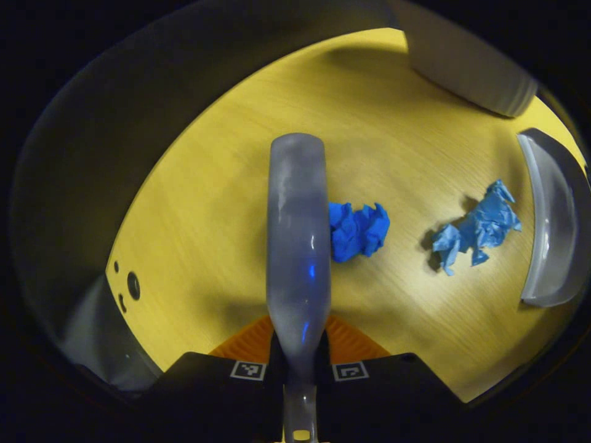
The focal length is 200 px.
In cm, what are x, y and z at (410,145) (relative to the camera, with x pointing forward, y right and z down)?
(13.8, 10.0, -7.6)

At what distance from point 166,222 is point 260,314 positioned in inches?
6.77

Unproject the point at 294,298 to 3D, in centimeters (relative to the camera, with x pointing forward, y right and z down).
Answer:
(9.8, -0.1, 4.6)

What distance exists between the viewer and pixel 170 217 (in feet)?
0.691

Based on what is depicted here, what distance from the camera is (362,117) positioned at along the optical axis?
0.517 ft

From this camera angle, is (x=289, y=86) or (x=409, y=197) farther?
(x=289, y=86)

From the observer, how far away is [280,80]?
8.00 inches

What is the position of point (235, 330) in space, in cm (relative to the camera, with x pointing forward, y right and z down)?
(15.6, -5.9, 11.8)

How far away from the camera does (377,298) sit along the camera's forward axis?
127 millimetres

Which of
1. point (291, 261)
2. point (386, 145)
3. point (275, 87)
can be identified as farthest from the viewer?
point (275, 87)

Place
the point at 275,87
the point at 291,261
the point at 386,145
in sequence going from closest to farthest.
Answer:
the point at 291,261 → the point at 386,145 → the point at 275,87

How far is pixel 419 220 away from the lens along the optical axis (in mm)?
128

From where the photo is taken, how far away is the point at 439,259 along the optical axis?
118mm

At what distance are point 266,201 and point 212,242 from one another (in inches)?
2.84

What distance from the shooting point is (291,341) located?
3.53 inches

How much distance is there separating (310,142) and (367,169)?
0.181ft

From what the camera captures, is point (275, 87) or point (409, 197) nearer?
point (409, 197)

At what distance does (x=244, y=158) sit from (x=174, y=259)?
6.03 inches

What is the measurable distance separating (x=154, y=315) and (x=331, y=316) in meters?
0.256

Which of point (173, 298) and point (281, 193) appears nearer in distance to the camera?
point (281, 193)

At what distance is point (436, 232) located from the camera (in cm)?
12.0

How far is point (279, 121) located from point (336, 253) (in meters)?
0.163

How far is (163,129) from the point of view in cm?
20.6
